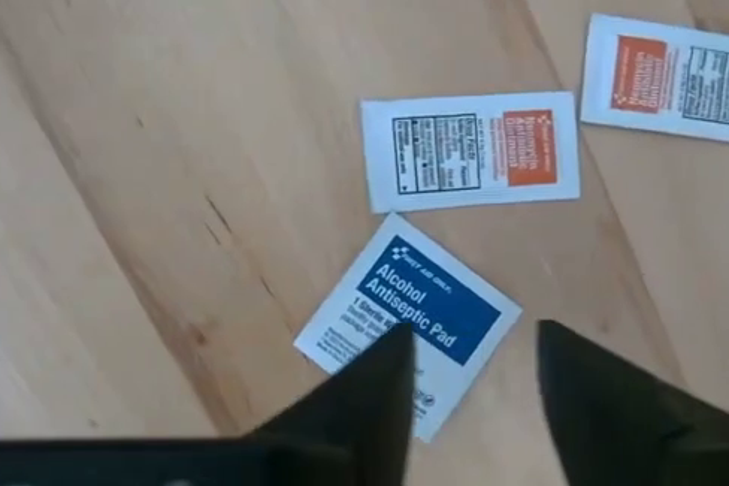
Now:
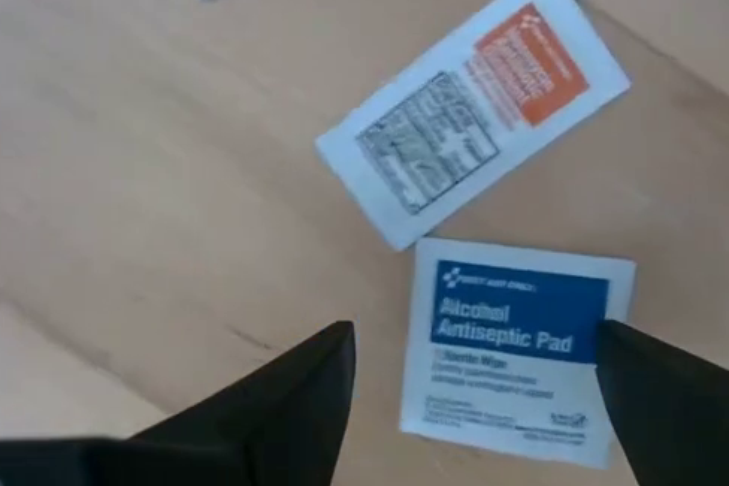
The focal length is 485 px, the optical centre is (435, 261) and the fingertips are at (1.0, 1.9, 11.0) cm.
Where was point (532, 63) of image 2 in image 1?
[531, 146]
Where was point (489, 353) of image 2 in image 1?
[393, 319]
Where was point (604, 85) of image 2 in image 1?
[564, 188]
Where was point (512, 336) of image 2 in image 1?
[416, 316]
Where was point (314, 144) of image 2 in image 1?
[360, 104]
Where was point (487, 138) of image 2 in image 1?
[477, 174]
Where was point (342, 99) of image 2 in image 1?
[397, 88]
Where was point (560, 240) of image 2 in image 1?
[483, 268]
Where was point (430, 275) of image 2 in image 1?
[384, 243]
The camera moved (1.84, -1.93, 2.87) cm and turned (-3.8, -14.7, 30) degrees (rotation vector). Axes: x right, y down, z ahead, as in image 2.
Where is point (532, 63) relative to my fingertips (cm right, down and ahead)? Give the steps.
Match in image 1: (531, 146)
Lens distortion: small
Without the rotation = (531, 146) rotated by (3.8, 14.7, -30) degrees = (579, 34)
Shift in x = 579 - 532 = 47 px
Pixels from centre = 579 - 435 = 144 px
Depth = (focal length * move right - pixels from centre * move ahead) / shift = (485 * 1.84 - 144 * 2.87) / 47 = (892.4 - 413.28) / 47 = 479.12 / 47 = 10.2 cm
Right of the camera = (x - centre x) * depth / focal length = (532 - 435) * 10.2 / 485 = 2.0 cm
Down from the camera = (y - centre y) * depth / focal length = (63 - 261) * 10.2 / 485 = -4.2 cm
Offset = (right, down, depth) - fingertips = (2.0, -4.2, 10.2) - (1.0, 1.9, 11.0) = (1.0, -6.1, -0.8) cm
Between the fingers? no
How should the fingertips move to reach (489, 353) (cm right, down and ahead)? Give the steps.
Match in image 1: (393, 319)
Lens distortion: small
Without the rotation = (393, 319) rotated by (3.8, 14.7, -30) degrees = (540, 270)
Shift in y = 270 - 353 = -83 px
Pixels from centre = 270 - 261 = 9 px
Depth = (focal length * move down - pixels from centre * move ahead) / shift = (485 * (-1.93) - 9 * 2.87) / (-83) = (-936.05 - 25.83) / (-83) = -961.88 / (-83) = 11.6 cm
Right of the camera = (x - centre x) * depth / focal length = (489 - 435) * 11.6 / 485 = 1.3 cm
Down from the camera = (y - centre y) * depth / focal length = (353 - 261) * 11.6 / 485 = 2.2 cm
Offset = (right, down, depth) - fingertips = (1.3, 2.2, 11.6) - (1.0, 1.9, 11.0) = (0.3, 0.3, 0.6) cm
Between the fingers? maybe
